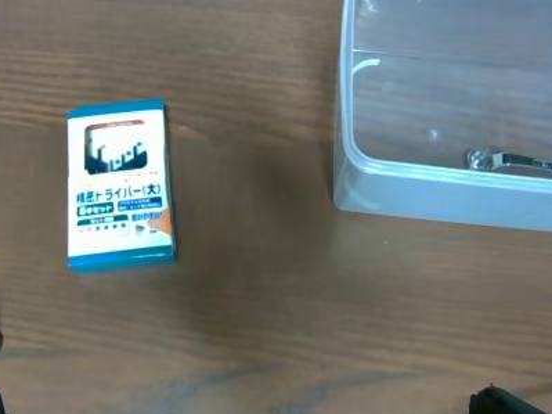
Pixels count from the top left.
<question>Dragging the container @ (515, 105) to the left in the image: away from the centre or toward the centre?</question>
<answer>toward the centre</answer>
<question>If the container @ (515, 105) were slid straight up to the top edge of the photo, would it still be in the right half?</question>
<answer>yes</answer>
